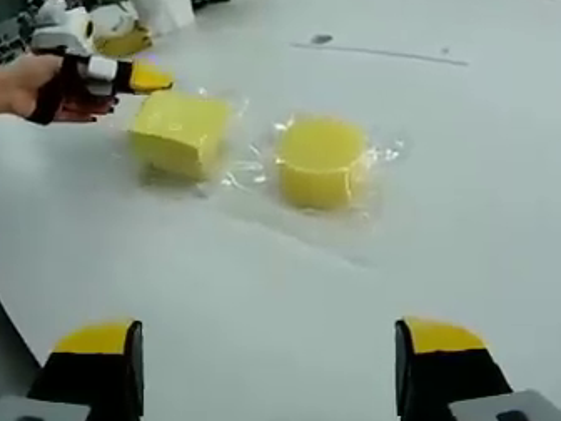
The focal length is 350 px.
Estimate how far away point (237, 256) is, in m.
0.276
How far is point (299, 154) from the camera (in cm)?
29.7
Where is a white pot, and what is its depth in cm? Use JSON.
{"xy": [162, 7], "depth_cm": 76.0}
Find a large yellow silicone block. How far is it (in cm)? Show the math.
Pixel: (319, 151)
Endpoints: (277, 163), (366, 163)
Apparent span = 366 - 277 = 89 px
Actual span ≈ 7.4 cm
Depth = focal length × actual span / apparent span = 350 × 7.4 / 89 = 29.1 cm
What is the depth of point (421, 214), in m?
0.267
